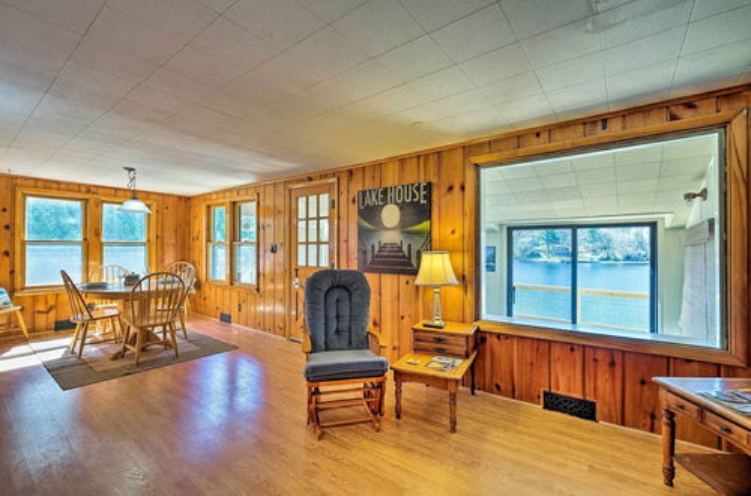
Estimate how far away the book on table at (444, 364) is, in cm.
257.0
